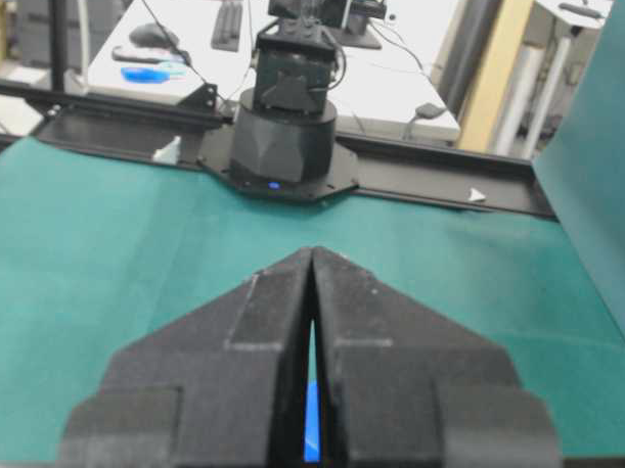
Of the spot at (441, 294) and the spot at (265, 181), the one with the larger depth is the spot at (265, 181).
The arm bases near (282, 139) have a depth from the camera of 75.1 cm.
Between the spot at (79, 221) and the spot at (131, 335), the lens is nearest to the spot at (131, 335).
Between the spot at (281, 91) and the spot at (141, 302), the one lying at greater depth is the spot at (281, 91).
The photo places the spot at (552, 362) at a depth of 60.2 cm.
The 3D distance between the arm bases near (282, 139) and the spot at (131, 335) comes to 30.6 cm.
